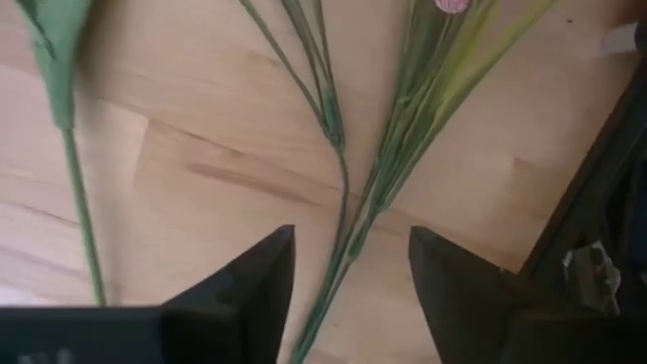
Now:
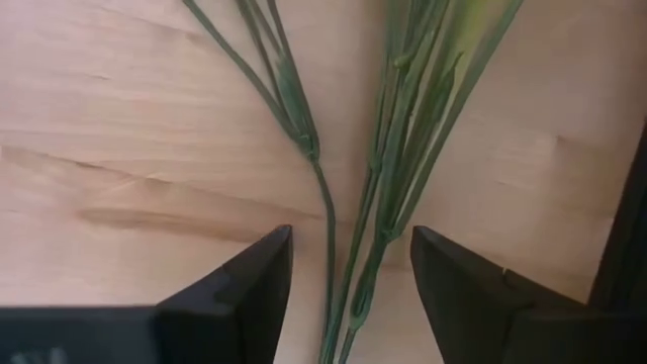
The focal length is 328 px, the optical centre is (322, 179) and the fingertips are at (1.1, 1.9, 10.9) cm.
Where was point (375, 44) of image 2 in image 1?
[393, 81]
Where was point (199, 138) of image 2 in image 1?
[266, 127]
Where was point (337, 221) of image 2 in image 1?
[349, 192]
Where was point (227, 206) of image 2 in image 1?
[277, 173]
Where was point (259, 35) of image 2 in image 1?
[315, 68]
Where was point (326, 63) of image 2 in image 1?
[357, 88]
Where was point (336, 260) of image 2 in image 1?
[345, 218]
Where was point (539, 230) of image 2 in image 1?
[490, 219]
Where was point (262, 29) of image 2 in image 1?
[318, 64]
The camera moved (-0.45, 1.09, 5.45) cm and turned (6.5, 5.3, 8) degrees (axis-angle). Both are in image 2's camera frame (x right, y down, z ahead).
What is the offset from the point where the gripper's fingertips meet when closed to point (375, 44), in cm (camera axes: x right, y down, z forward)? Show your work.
In image 1: (393, 81)
Lens distortion: small
With the camera's turn undone = (393, 81) rotated by (-6.5, -5.3, -8) degrees = (349, 115)
Parallax in y = 115 - 44 = 71 px
Pixels from centre = 115 - 179 = -64 px
Depth = (focal length * move down - pixels from centre * move ahead) / parallax = (328 * 1.09 - (-64) * 5.45) / 71 = (357.52 - (-348.8)) / 71 = 706.32 / 71 = 9.9 cm
Right of the camera = (x - centre x) * depth / focal length = (375 - 322) * 9.9 / 328 = 1.6 cm
Down from the camera = (y - centre y) * depth / focal length = (44 - 179) * 9.9 / 328 = -4.1 cm
From the fingertips = (right, down, depth) - fingertips = (1.6, -4.1, 9.9) - (1.1, 1.9, 10.9) = (0.5, -6.0, -1.0) cm
Would the fingertips close on that exact spot? no
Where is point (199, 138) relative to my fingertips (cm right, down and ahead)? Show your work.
In image 1: (266, 127)
Lens distortion: small
With the camera's turn undone = (266, 127) rotated by (-6.5, -5.3, -8) degrees = (231, 174)
Parallax in y = 174 - 138 = 36 px
Pixels from centre = 174 - 179 = -5 px
Depth = (focal length * move down - pixels from centre * move ahead) / parallax = (328 * 1.09 - (-5) * 5.45) / 36 = (357.52 - (-27.25)) / 36 = 384.77 / 36 = 10.7 cm
Right of the camera = (x - centre x) * depth / focal length = (199 - 322) * 10.7 / 328 = -4.0 cm
Down from the camera = (y - centre y) * depth / focal length = (138 - 179) * 10.7 / 328 = -1.3 cm
From the fingertips = (right, down, depth) - fingertips = (-4.0, -1.3, 10.7) - (1.1, 1.9, 10.9) = (-5.1, -3.2, -0.2) cm
Would the fingertips close on that exact spot? no
